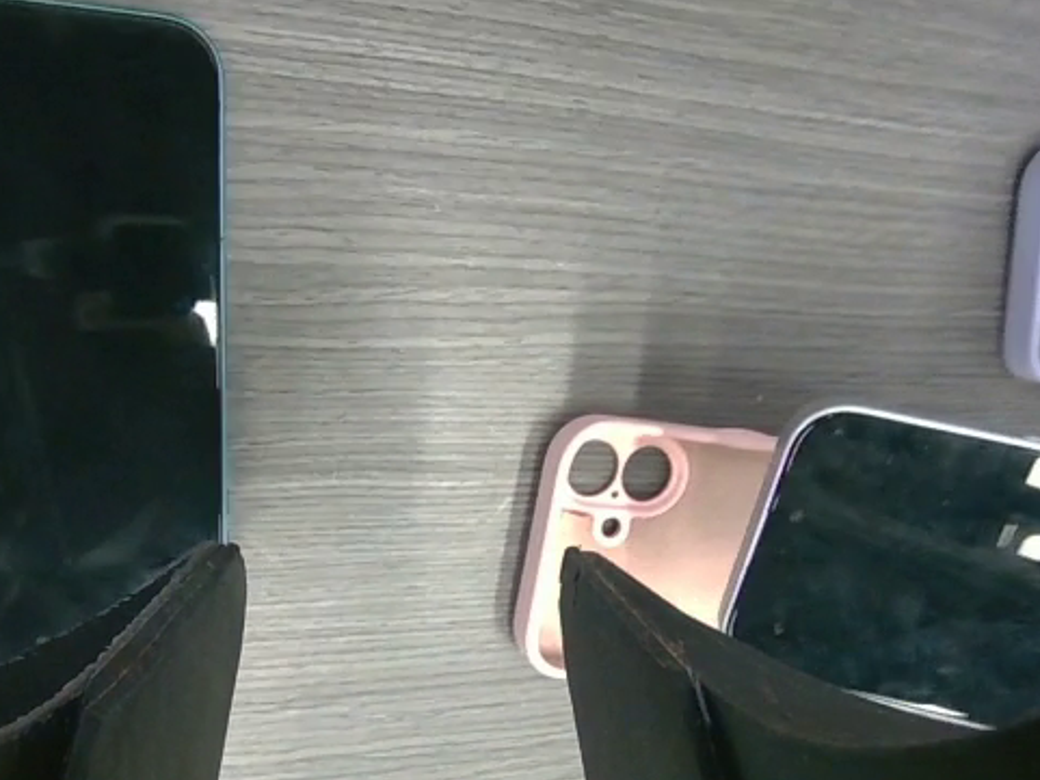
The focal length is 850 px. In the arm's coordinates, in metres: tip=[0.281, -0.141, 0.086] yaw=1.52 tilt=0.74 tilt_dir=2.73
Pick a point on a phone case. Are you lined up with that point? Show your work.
Phone case: pixel (673, 539)
Spot straight below the gripper: (316, 485)
Offset right in the image ≈ 0.105 m
Offset up in the image ≈ -0.023 m
Image right, in the arm's axes = (cos(yaw), sin(yaw)) = (cos(1.52), sin(1.52)) = (0.051, 0.999)
Image up, in the arm's axes = (-sin(yaw), cos(yaw)) = (-0.999, 0.051)
Move = offset right * image right + offset up * image up = 0.105 * (0.051, 0.999) + (-0.023) * (-0.999, 0.051) = (0.028, 0.104) m
New position = tip + move = (0.281, -0.141) + (0.028, 0.104) = (0.309, -0.037) m
Length of the move = sqrt(0.028^2 + 0.104^2) = 0.108 m
Lined up (within 0.02 m)? 0.108 >= 0.02, so no
